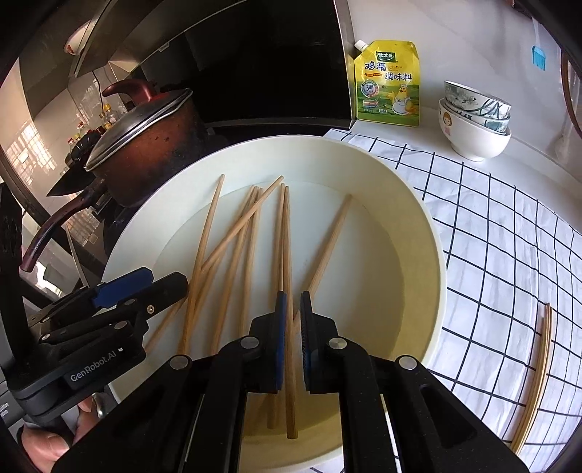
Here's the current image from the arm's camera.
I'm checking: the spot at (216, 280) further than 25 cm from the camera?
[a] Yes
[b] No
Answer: [b]
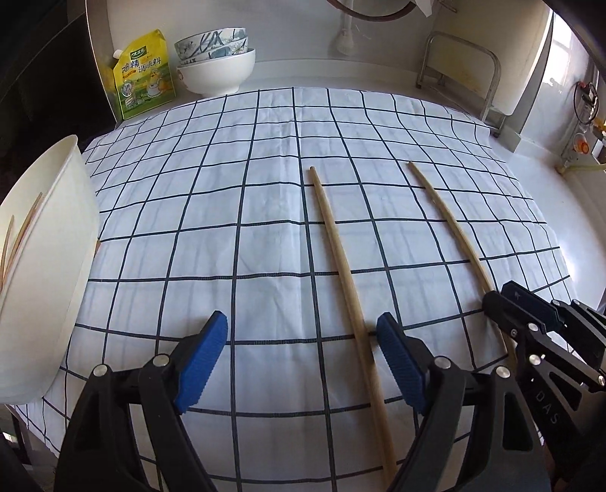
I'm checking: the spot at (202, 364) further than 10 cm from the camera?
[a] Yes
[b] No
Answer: [b]
